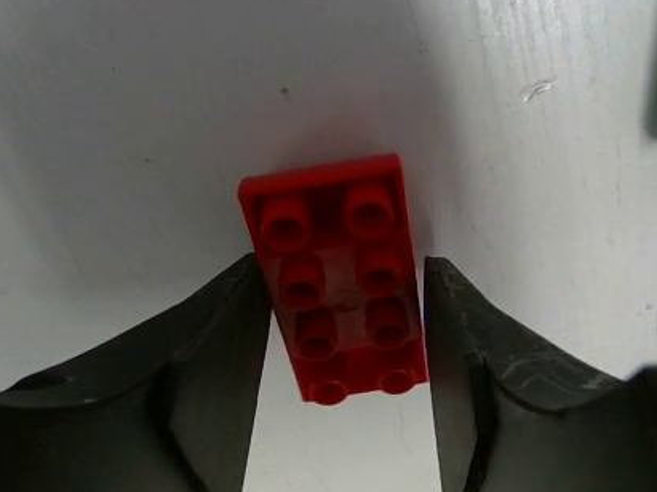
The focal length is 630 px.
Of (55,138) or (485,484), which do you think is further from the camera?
(55,138)

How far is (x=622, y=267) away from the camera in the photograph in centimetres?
16.2

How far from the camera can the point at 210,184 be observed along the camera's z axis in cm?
14.1

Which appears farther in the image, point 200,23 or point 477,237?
point 477,237

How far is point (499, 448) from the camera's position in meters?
0.07

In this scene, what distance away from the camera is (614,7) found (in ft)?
0.39

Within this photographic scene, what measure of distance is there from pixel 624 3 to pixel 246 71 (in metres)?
0.08

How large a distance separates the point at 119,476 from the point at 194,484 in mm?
30

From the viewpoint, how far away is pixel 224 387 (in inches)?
4.37

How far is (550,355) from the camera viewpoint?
86 mm

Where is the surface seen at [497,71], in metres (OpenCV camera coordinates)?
(0.035, -0.036, 0.126)

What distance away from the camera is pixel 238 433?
0.12 m

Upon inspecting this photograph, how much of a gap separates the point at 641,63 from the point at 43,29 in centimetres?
12.0

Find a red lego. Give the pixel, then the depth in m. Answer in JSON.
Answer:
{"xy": [334, 278], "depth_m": 0.136}

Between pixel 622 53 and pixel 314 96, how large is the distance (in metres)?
0.07

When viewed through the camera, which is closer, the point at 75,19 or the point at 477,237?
the point at 75,19

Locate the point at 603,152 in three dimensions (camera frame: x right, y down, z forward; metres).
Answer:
(0.063, -0.021, 0.139)

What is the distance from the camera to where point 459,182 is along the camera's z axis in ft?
0.47
